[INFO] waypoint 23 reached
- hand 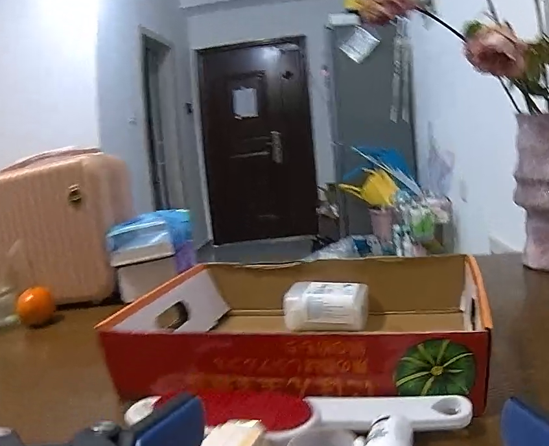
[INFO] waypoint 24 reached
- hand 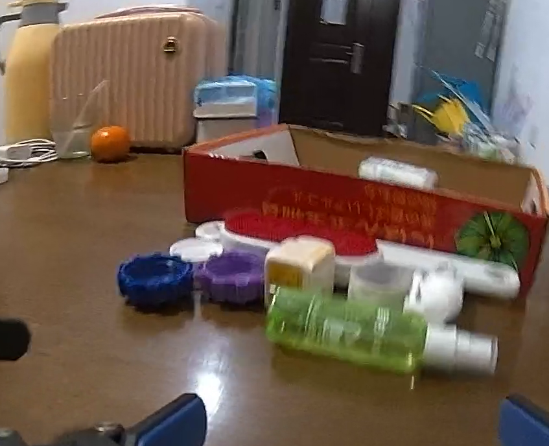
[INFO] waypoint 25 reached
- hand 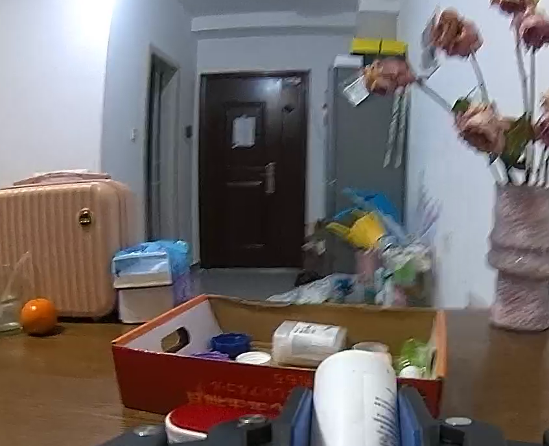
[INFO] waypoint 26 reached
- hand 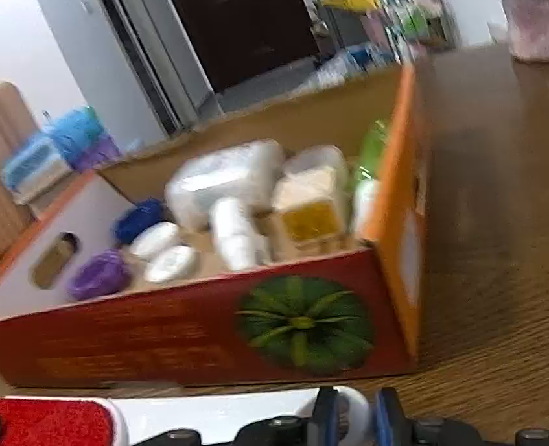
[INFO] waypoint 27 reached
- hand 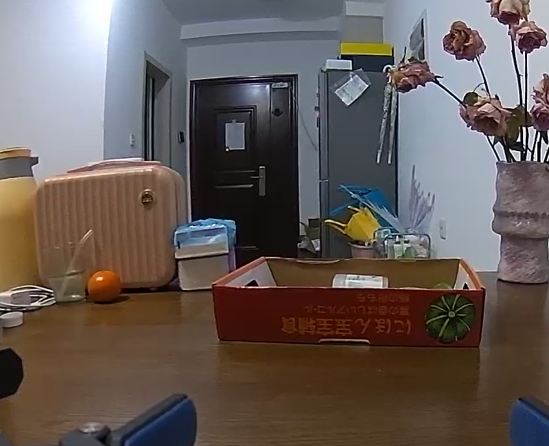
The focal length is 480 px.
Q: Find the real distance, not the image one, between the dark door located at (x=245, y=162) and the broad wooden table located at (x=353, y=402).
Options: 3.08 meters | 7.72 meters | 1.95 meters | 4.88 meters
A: 4.88 meters
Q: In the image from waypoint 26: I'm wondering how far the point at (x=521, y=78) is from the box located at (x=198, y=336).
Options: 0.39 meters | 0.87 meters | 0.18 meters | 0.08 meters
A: 0.39 meters
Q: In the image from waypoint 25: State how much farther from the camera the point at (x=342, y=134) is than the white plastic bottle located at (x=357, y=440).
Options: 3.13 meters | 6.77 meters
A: 3.13 meters
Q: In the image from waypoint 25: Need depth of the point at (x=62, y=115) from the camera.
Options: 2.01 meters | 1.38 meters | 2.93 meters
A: 2.93 meters
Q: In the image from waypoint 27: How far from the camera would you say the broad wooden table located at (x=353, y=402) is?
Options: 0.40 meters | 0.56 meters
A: 0.40 meters
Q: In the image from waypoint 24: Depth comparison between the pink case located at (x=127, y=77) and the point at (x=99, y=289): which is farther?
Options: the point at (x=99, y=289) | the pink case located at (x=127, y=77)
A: the pink case located at (x=127, y=77)
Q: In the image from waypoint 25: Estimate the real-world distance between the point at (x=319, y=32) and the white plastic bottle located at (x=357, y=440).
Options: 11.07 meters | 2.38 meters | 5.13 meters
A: 5.13 meters
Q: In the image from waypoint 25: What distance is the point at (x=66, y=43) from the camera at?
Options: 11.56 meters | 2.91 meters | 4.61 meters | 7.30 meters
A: 2.91 meters
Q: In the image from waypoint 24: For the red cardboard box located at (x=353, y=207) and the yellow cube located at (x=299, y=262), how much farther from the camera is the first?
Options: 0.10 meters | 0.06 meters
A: 0.10 meters
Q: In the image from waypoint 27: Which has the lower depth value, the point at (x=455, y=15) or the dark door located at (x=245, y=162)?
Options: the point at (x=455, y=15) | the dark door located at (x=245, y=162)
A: the point at (x=455, y=15)
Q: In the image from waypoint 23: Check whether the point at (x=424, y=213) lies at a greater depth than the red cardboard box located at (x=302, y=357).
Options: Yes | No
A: Yes
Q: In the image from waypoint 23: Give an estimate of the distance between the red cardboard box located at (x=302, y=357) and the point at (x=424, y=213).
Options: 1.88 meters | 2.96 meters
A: 1.88 meters
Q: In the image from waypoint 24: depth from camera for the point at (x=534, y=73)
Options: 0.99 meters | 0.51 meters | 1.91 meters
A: 1.91 meters
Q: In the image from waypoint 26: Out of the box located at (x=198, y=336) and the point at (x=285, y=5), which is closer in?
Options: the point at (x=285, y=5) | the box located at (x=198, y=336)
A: the box located at (x=198, y=336)
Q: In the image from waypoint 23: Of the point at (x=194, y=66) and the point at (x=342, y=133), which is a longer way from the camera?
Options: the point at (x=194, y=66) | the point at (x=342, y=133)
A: the point at (x=194, y=66)
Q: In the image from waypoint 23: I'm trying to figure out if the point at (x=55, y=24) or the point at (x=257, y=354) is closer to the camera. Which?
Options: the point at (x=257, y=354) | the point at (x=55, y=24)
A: the point at (x=257, y=354)
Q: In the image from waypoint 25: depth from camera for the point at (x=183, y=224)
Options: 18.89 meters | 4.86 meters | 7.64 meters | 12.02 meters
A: 4.86 meters
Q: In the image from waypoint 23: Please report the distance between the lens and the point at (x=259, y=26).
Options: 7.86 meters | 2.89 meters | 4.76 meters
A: 4.76 meters
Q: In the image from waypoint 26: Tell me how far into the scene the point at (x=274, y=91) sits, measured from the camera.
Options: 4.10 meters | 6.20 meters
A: 4.10 meters
